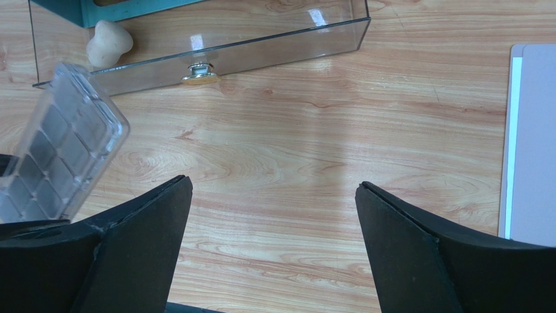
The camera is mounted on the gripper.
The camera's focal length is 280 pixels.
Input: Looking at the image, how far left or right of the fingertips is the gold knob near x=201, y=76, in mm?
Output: 76 mm left
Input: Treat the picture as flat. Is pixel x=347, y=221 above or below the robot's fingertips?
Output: below
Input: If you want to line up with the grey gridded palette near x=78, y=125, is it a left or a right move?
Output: left
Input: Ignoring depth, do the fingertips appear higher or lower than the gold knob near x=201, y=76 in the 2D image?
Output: lower
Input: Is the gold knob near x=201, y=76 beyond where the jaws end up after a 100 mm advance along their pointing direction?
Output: yes
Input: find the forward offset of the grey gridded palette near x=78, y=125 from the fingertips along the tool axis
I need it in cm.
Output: 2.6 cm
